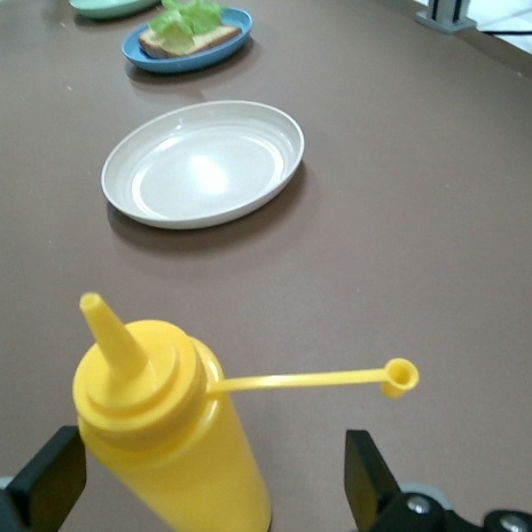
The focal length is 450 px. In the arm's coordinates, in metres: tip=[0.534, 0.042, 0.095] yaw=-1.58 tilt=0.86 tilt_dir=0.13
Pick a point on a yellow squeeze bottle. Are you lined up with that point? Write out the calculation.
Yellow squeeze bottle: at (170, 436)
Spot straight below the gripper: (219, 438)
Offset right in the image ≈ -0.004 m
Offset up in the image ≈ -0.016 m
Image right, in the arm's axes = (cos(yaw), sin(yaw)) = (cos(-1.58), sin(-1.58)) = (-0.009, -1.000)
Image up, in the arm's axes = (-sin(yaw), cos(yaw)) = (1.000, -0.009)
Move = offset right × image right + offset up × image up = -0.004 × (-0.009, -1.000) + (-0.016) × (1.000, -0.009) = (-0.016, 0.004) m
Target = tip + move = (0.534, 0.042) + (-0.016, 0.004) = (0.518, 0.046) m
Distance to move = √((-0.016)² + 0.004²) = 0.016 m
Lined up (within 0.02 m)? 0.016 < 0.02, so yes
